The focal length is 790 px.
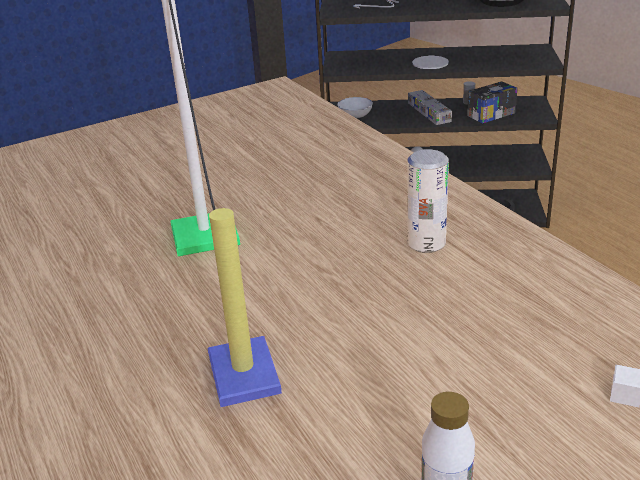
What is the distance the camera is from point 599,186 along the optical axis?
254.6cm

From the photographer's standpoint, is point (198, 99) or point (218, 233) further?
point (198, 99)

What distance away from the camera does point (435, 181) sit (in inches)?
39.69

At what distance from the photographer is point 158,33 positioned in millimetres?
3015

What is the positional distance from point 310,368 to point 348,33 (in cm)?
300.8

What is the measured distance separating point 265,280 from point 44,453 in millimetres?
357

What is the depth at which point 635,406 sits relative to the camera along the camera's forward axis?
802 mm

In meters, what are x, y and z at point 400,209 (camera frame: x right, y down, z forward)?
(0.120, -0.046, 1.175)

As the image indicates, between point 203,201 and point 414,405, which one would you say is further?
point 203,201

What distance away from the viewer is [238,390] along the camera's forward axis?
32.94 inches

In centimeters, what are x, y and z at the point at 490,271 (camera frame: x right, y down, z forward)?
(22.2, 4.1, 102.4)

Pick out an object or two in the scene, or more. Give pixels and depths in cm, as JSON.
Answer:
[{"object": "can", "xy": [427, 200], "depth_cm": 102.2}]

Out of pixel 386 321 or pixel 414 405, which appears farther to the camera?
pixel 386 321

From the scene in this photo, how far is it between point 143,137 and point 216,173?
0.225 metres

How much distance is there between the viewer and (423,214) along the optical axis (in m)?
1.034

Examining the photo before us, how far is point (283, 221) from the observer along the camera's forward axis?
116.4 centimetres

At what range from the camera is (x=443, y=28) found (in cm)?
377.7

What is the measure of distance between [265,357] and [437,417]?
0.981 ft
